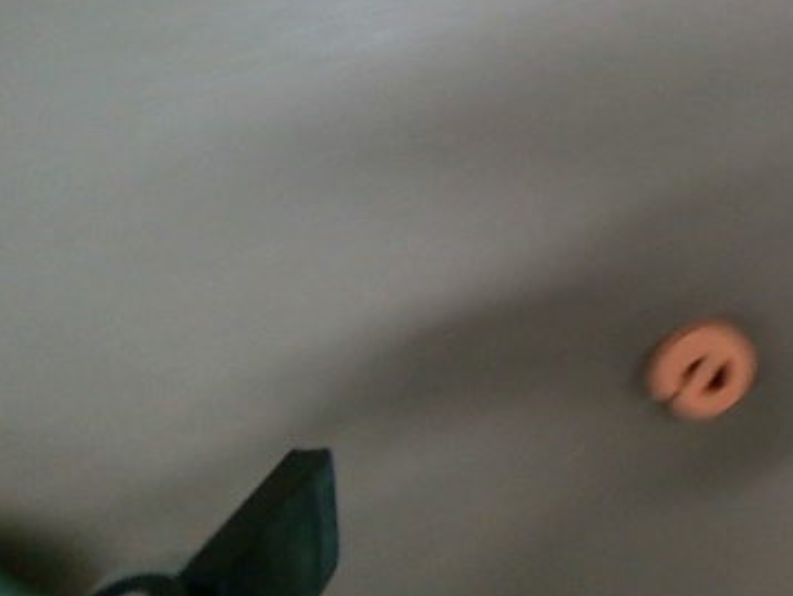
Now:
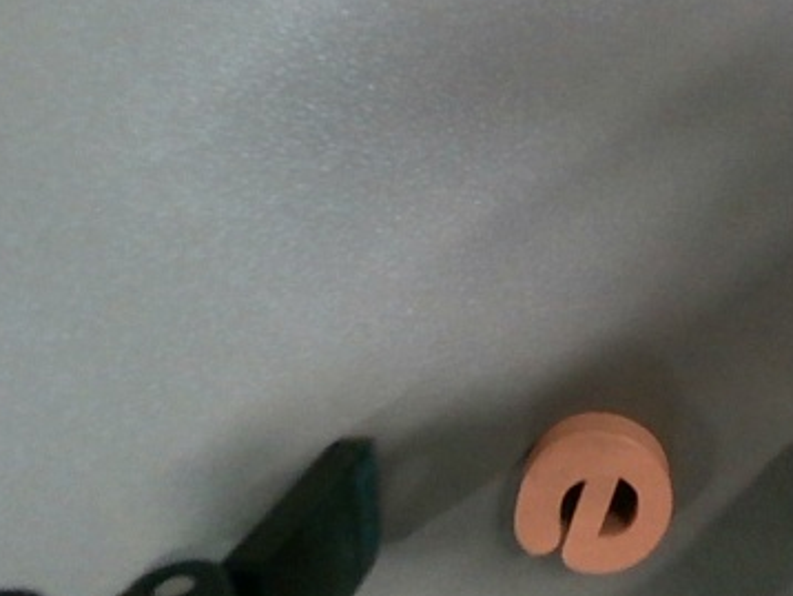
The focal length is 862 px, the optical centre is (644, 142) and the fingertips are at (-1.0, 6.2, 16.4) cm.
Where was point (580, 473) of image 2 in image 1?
[704, 353]
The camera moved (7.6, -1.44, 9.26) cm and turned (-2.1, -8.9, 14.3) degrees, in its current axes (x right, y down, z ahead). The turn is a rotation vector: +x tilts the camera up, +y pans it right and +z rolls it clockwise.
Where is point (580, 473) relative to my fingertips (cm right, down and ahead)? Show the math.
Same point in image 1: (704, 353)
Lens distortion: small
Without the rotation = (704, 353) rotated by (2.1, 8.9, -14.3) degrees = (887, 287)
Disparity in x = 887 − 580 = 307 px
Pixels from centre = 887 − 644 = 243 px
Depth = (focal length × move right − pixels from centre × move ahead) / disparity = (862 × 7.6 − 243 × 9.26) / 307 = (6551.2 − 2250.18) / 307 = 4301.02 / 307 = 14.0 cm
Right of the camera = (x − centre x) × depth / focal length = (580 − 644) × 14.0 / 862 = -1.0 cm
Down from the camera = (y − centre y) × depth / focal length = (473 − 142) × 14.0 / 862 = 5.4 cm
From the fingertips = (right, down, depth) − fingertips = (-1.0, 5.4, 14.0) − (-1.0, 6.2, 16.4) = (0.0, -0.8, -2.4) cm
Between the fingers? maybe
